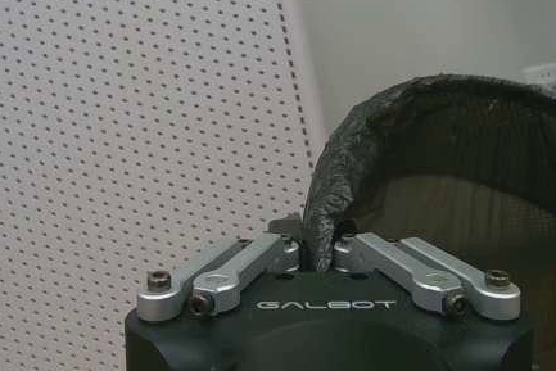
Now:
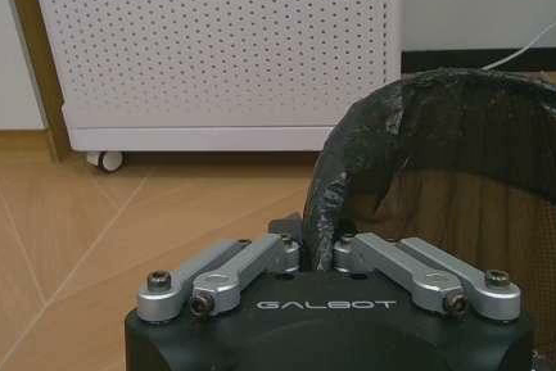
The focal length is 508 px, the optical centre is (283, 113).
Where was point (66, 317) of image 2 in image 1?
out of view
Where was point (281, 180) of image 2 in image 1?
out of view
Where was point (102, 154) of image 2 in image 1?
out of view
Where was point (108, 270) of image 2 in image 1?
out of view
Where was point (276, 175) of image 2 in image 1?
out of view
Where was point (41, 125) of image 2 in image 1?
out of view
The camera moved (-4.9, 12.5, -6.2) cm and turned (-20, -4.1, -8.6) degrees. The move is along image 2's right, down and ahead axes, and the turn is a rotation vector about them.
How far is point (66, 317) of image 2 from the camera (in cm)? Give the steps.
Same point in image 1: out of view, so can't triangulate
Depth ≈ 58.4 cm
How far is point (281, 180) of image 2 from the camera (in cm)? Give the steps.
Same point in image 1: out of view, so can't triangulate
Depth ≈ 83.2 cm
